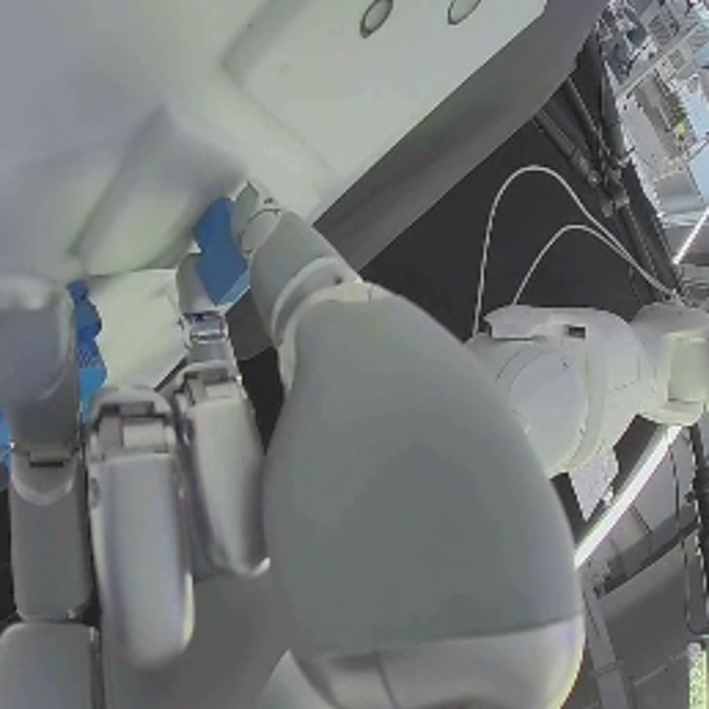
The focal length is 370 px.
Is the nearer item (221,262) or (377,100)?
(221,262)

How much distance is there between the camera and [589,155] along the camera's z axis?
597mm

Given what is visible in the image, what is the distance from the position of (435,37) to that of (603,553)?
3.511 metres

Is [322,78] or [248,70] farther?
[322,78]

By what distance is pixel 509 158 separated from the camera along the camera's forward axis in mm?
659

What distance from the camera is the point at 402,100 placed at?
162 mm

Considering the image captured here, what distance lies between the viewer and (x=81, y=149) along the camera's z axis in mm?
68

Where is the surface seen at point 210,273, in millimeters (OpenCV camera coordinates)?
(-49, -23, 119)

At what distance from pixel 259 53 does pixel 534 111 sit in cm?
61.1

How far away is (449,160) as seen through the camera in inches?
15.61

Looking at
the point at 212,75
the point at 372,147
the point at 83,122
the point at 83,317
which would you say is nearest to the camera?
the point at 83,122

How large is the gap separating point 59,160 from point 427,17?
125 mm

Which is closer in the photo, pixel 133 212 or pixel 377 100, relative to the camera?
pixel 133 212

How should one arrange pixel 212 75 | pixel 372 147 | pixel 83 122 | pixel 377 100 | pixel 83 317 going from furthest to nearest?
pixel 372 147 > pixel 377 100 > pixel 83 317 > pixel 212 75 > pixel 83 122

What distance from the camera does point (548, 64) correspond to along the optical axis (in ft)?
1.126

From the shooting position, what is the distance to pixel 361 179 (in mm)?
248

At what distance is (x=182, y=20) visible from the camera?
62 millimetres

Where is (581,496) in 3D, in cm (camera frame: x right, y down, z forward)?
(74.9, 36.4, 107.6)

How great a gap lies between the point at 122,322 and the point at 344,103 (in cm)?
13.3

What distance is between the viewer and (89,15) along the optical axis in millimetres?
45

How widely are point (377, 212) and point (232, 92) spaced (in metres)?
0.297

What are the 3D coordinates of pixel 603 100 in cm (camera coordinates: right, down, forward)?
(44.4, -34.1, 51.5)
